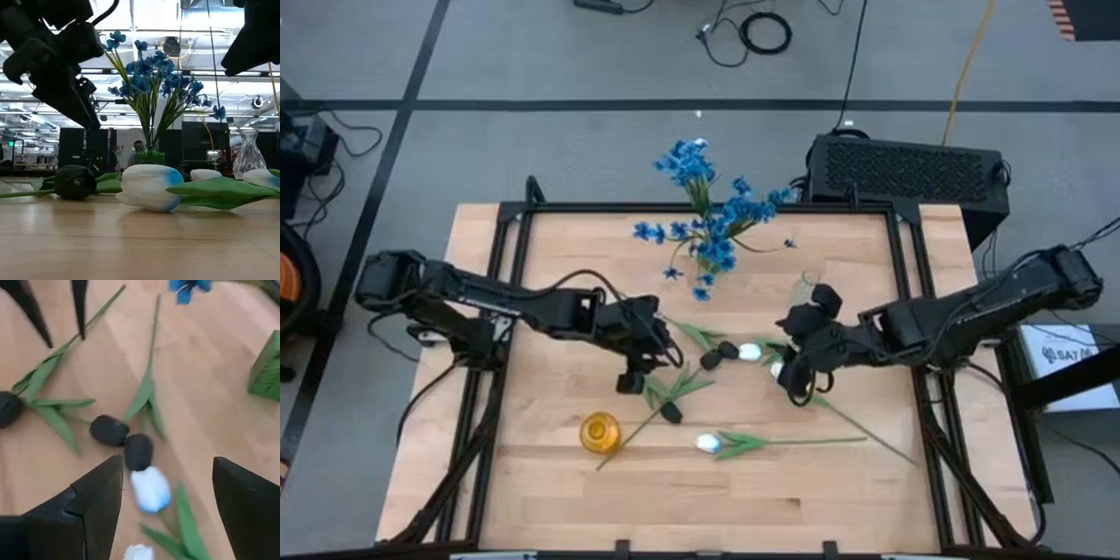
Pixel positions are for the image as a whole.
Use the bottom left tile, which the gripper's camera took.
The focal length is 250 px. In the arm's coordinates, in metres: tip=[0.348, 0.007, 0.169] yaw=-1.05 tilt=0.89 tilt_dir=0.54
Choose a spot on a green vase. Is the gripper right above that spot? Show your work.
Green vase: pixel (278, 373)
Where the gripper would land: (159, 526)
Offset right in the picture ≈ 0.148 m
Offset up in the picture ≈ 0.168 m
Picture right, in the arm's axes = (cos(yaw), sin(yaw)) = (cos(-1.05), sin(-1.05)) = (0.498, -0.867)
Picture up, in the arm's axes = (-sin(yaw), cos(yaw)) = (0.867, 0.498)
Move = offset right * picture right + offset up * picture up = 0.148 * (0.498, -0.867) + 0.168 * (0.867, 0.498) = (0.219, -0.045) m
Goal = tip + move = (0.348, 0.007) + (0.219, -0.045) = (0.567, -0.038) m
Length of the move = sqrt(0.219^2 + (-0.045)^2) = 0.224 m
Lined up (within 0.02 m)? 0.224 >= 0.02, so no
